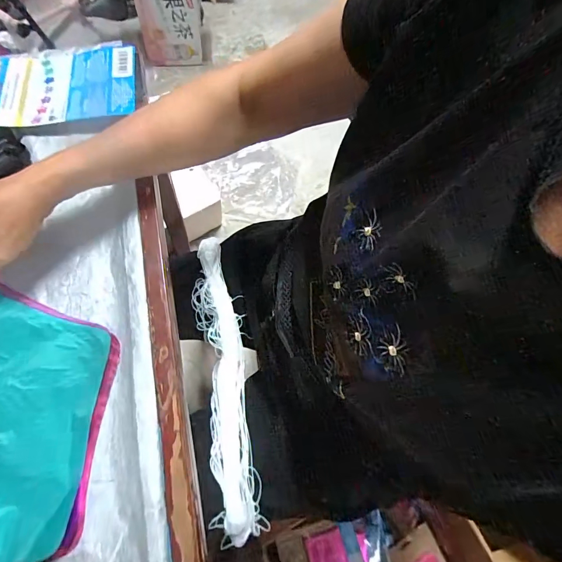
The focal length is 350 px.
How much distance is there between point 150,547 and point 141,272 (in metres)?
0.22

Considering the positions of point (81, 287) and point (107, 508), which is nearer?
point (107, 508)

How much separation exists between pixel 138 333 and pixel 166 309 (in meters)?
0.03

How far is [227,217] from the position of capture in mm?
1135

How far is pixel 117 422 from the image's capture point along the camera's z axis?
1.013 feet

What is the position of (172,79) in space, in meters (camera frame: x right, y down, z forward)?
(-0.446, -0.830, 1.305)

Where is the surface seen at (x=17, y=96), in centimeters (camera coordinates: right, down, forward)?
(-32.2, -22.5, 37.3)

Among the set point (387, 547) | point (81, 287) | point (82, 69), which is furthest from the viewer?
point (387, 547)

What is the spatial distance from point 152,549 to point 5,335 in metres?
0.23

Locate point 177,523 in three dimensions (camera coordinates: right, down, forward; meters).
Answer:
(-0.081, 0.183, 0.285)

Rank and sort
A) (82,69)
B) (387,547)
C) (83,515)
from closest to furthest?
(83,515)
(82,69)
(387,547)

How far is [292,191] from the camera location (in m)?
1.20

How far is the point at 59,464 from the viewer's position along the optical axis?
0.30 m

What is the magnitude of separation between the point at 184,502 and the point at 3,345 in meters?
0.22

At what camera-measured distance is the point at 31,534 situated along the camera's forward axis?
277 millimetres

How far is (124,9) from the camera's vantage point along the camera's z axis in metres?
1.27

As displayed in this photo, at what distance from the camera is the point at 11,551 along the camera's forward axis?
0.27 m

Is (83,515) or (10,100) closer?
(83,515)

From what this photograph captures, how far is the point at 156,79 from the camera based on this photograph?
126.0 centimetres

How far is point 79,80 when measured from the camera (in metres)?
0.39

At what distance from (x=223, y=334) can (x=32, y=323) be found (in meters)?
0.26

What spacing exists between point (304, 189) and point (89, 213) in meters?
0.96

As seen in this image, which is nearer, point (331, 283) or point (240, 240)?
point (331, 283)
